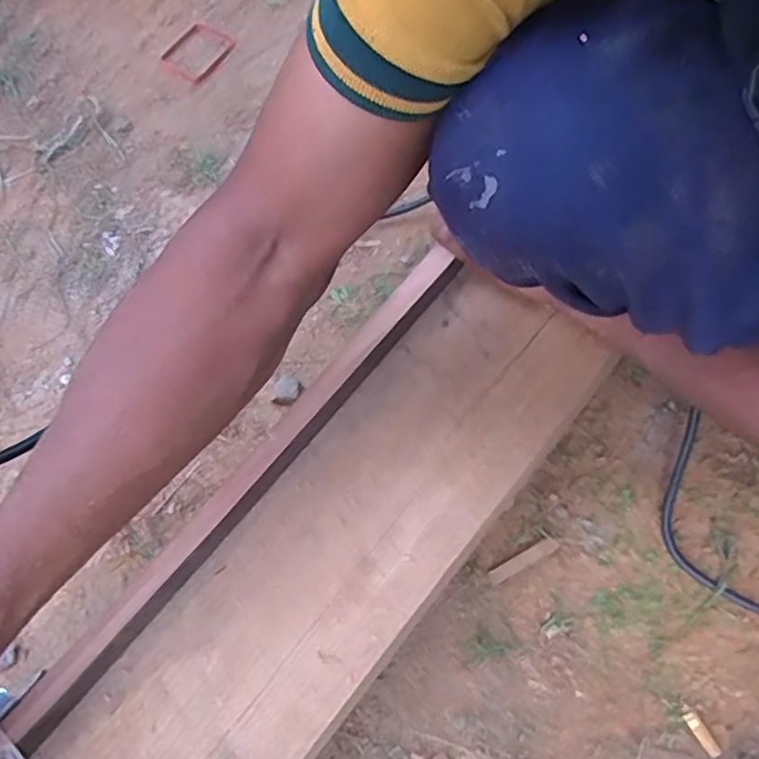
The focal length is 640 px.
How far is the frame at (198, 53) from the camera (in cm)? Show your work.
Opposite edges: (219, 29), (176, 74)
True span ≈ 7.3 cm
Span in pixels = sqrt((219 - 176)^2 + (74 - 29)^2) = 62 px
Distance from the camera = focal length * true span / span in pixels = 640 * 7.3 / 62 = 75.4 cm
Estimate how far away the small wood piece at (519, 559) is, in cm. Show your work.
Opposite edges: (488, 581), (557, 541)
True span ≈ 6.2 cm
Span in pixels = sqrt((557 - 488)^2 + (581 - 541)^2) = 80 px
Distance from the camera = focal length * true span / span in pixels = 640 * 6.2 / 80 = 49.6 cm
